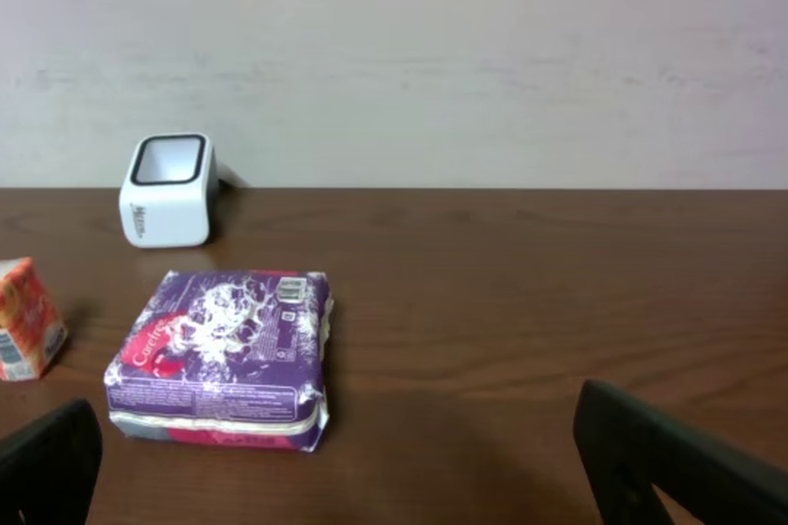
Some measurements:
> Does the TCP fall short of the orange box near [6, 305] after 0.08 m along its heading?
Yep.
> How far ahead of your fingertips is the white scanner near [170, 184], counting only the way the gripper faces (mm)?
381 mm.
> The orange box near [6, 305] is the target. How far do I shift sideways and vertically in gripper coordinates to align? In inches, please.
8.2 in left, then 3.2 in down.
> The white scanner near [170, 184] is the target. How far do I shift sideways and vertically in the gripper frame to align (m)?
0.155 m left, then 0.053 m down.
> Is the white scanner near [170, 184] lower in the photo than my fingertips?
Nope.
